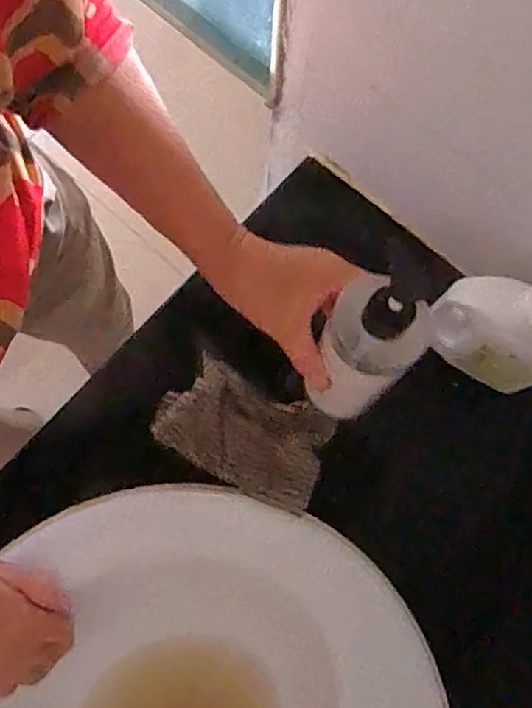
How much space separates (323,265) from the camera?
17.21 inches

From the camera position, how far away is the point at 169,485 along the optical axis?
0.534 m

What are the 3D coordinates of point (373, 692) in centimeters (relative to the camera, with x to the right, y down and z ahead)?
(9.3, 29.4, 53.0)

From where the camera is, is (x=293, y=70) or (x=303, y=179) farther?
(x=303, y=179)

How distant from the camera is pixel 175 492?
0.551 meters

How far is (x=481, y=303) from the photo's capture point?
457mm

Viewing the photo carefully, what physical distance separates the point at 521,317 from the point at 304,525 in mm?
261

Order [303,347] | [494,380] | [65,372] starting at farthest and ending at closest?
1. [65,372]
2. [494,380]
3. [303,347]

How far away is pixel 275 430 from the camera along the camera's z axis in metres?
0.541

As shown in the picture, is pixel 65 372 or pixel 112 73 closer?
pixel 112 73

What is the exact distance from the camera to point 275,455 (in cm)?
53.5

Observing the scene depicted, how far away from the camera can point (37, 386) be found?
1.249m

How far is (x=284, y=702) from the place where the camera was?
557mm

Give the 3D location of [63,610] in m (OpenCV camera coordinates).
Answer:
(-0.169, 0.213, 0.495)

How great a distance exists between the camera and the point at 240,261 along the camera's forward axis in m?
0.443

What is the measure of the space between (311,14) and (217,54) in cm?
15.5

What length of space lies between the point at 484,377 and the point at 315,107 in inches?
11.69

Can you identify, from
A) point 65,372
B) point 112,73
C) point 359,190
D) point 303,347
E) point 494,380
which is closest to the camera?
point 112,73

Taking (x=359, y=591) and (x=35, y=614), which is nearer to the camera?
(x=35, y=614)

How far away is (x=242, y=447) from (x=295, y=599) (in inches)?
5.76

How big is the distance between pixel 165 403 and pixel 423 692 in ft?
1.084

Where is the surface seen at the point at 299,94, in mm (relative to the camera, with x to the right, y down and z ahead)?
(32, -249, 556)

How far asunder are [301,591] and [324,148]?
428 millimetres
